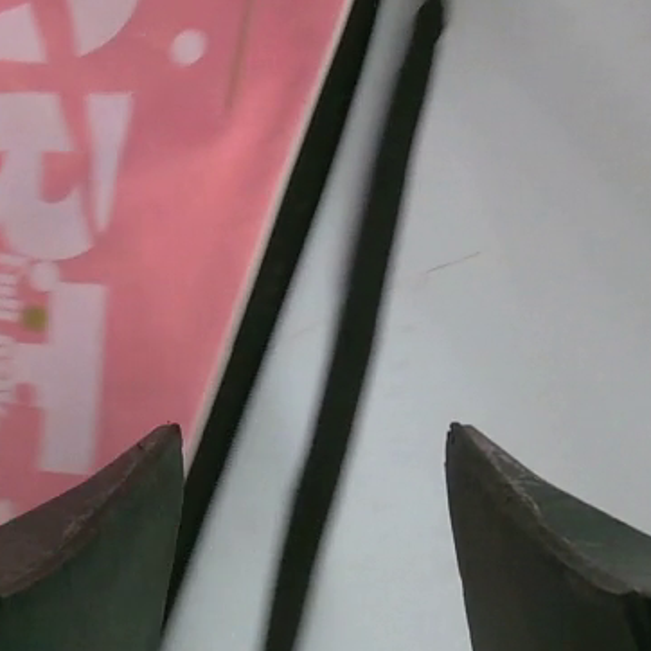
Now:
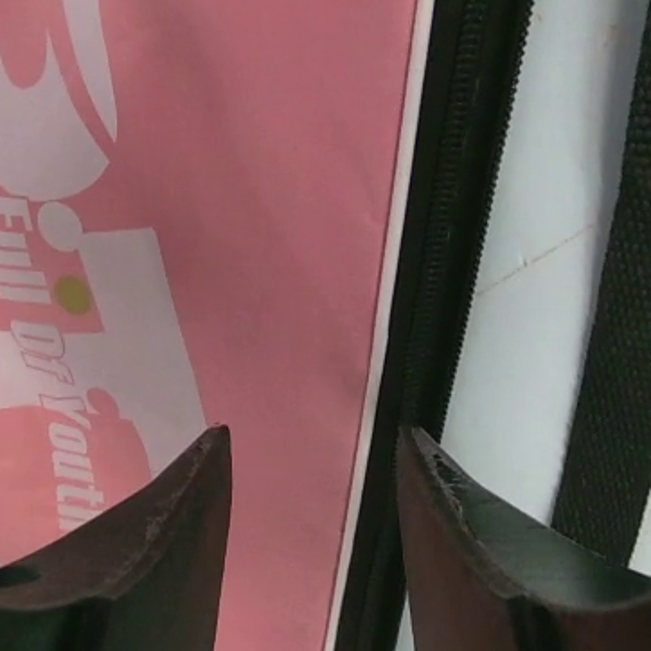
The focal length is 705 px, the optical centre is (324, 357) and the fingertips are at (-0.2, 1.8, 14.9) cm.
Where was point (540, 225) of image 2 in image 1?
[304, 317]
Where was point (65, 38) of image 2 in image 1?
[89, 183]
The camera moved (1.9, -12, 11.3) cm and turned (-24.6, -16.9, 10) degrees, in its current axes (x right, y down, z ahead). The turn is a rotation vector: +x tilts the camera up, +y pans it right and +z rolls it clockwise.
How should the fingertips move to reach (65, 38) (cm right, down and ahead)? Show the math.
Same point in image 1: (89, 183)
Lens distortion: small
With the camera's turn undone = (89, 183) rotated by (24.6, 16.9, -10) degrees = (222, -140)
Shift in y = -140 − 38 = -178 px
Pixels from centre = -140 − 357 = -497 px
Depth = (focal length × move down − pixels from centre × move ahead) / shift = (705 × (-12) − (-497) × 11.3) / (-178) = (-8460 − (-5616.1)) / (-178) = -2843.9 / (-178) = 16.0 cm
Right of the camera = (x − centre x) × depth / focal length = (65 − 324) × 16.0 / 705 = -5.9 cm
Down from the camera = (y − centre y) × depth / focal length = (38 − 357) × 16.0 / 705 = -7.2 cm
From the fingertips = (right, down, depth) − fingertips = (-5.9, -7.2, 16.0) − (-0.2, 1.8, 14.9) = (-5.7, -9.0, 1.1) cm
Between the fingers? no
